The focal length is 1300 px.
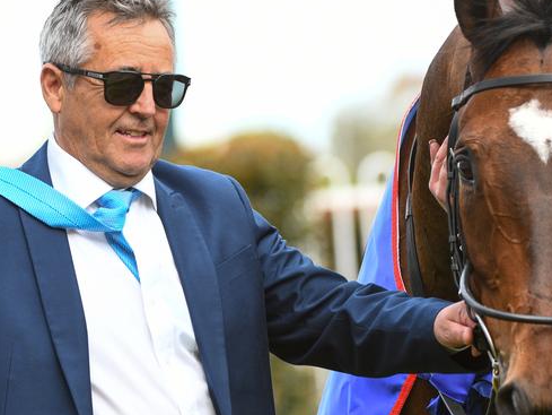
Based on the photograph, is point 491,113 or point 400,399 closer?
point 491,113

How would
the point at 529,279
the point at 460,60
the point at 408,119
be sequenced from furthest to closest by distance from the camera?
the point at 408,119
the point at 460,60
the point at 529,279

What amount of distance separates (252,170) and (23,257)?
4.08 m

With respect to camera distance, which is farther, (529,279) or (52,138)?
(52,138)

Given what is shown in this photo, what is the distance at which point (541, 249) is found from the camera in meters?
2.43

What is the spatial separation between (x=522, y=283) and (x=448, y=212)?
371mm

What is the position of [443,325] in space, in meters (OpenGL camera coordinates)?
(0.37, -0.26, -2.85)

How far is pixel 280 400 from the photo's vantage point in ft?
22.4

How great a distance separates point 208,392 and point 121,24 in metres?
0.87

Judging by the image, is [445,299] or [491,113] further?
[445,299]

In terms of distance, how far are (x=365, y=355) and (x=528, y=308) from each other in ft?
2.45

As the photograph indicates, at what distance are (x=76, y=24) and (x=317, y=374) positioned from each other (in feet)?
14.7

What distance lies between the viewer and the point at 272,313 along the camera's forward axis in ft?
10.6

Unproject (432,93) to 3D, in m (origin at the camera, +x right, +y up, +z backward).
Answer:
(0.38, 0.28, -3.14)

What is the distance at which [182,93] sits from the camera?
3.08 meters

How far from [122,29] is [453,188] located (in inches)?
34.1

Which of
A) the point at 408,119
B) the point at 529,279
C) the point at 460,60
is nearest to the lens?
the point at 529,279

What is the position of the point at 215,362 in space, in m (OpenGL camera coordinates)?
(-0.14, -0.35, -2.94)

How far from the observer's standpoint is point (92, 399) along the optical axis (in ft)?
9.19

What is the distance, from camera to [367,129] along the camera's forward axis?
28360mm

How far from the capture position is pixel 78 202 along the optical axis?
9.81 ft

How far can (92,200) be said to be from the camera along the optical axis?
2.99m

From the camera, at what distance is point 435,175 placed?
9.57 feet
